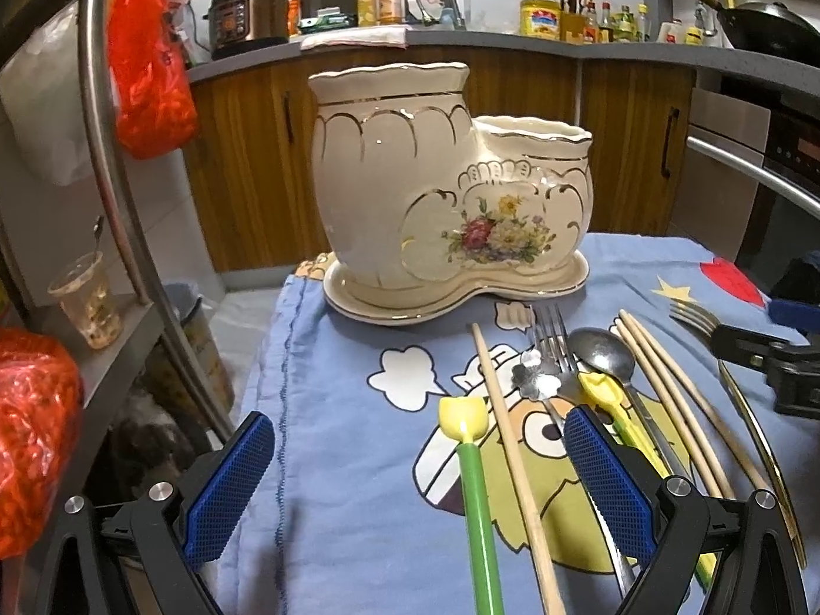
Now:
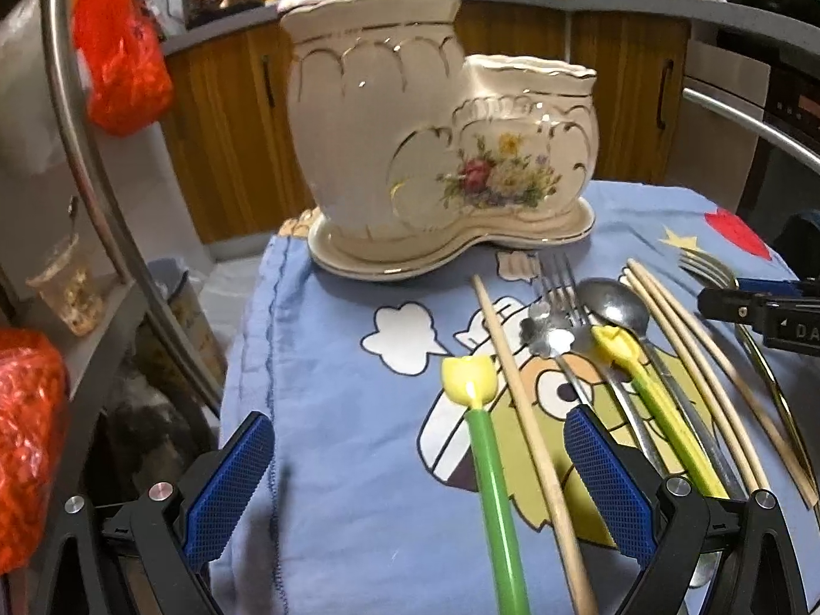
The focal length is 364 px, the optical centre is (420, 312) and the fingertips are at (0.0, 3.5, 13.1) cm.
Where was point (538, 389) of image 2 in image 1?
[524, 428]
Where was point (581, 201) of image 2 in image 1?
[578, 255]
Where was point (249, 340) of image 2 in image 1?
[266, 371]
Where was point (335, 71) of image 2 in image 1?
[355, 135]
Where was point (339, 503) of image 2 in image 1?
[342, 517]
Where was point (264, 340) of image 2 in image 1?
[279, 372]
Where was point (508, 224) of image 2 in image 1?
[507, 277]
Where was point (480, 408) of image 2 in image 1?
[471, 442]
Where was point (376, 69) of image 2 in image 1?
[391, 135]
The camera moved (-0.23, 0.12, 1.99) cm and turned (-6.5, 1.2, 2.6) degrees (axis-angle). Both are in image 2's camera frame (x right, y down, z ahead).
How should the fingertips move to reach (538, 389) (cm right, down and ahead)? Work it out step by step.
Match in image 1: (524, 428)
Lens distortion: too large to triangulate
Estimated depth ~ 15.0 cm
Right of the camera ~ 5.1 cm
Down from the camera ~ 3.4 cm
From the fingertips = (right, down, depth) - fingertips = (5.1, 3.4, 15.0) - (0.0, 3.5, 13.1) = (5.1, -0.1, 1.9) cm
Between the fingers? no
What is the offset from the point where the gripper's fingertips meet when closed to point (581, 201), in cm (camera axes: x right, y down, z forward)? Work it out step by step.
Match in image 1: (578, 255)
Lens distortion: too large to triangulate
Estimated depth ~ 22.9 cm
Right of the camera ~ 11.3 cm
Down from the camera ~ -7.8 cm
From the fingertips = (right, down, depth) - fingertips = (11.3, -7.8, 22.9) - (0.0, 3.5, 13.1) = (11.3, -11.3, 9.8) cm
Between the fingers? no
